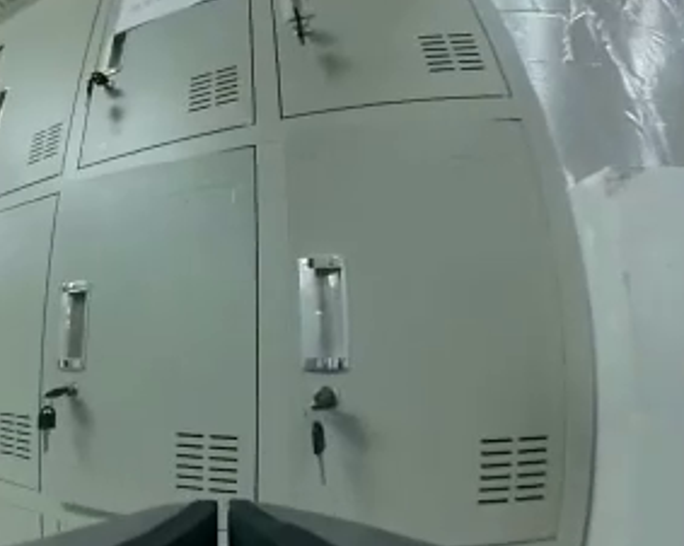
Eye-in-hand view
Point to any lockers, then give the depth in centimeters. Write 'missing' for anything that's not in the picture.
column 245, row 308, 35.7cm

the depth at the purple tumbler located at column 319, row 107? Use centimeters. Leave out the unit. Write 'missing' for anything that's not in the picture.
missing

Estimate how far from the lens the surface at column 474, row 90 is. Use centimeters. Leave out the unit.
41.4

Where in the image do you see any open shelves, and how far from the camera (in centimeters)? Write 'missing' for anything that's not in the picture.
missing

